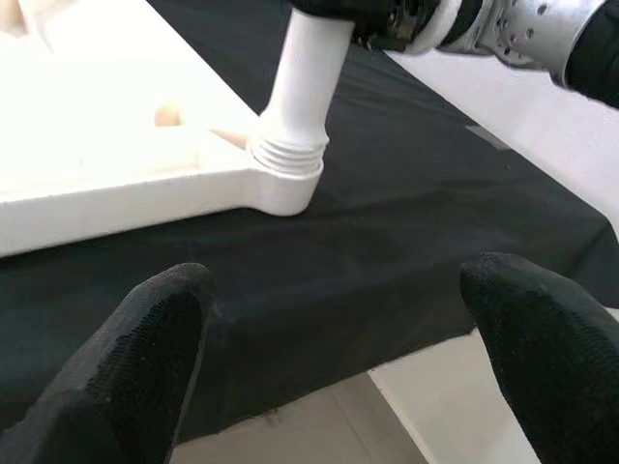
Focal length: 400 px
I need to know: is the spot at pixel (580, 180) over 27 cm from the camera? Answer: Yes.
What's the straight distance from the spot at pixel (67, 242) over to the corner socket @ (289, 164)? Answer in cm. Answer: The 3D distance between the spot at pixel (67, 242) and the corner socket @ (289, 164) comes to 15.6 cm.
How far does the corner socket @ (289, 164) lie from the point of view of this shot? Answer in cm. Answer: The camera sees the corner socket @ (289, 164) at a depth of 30.0 cm.
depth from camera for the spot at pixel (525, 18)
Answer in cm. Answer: The distance from the camera to the spot at pixel (525, 18) is 24.5 cm.
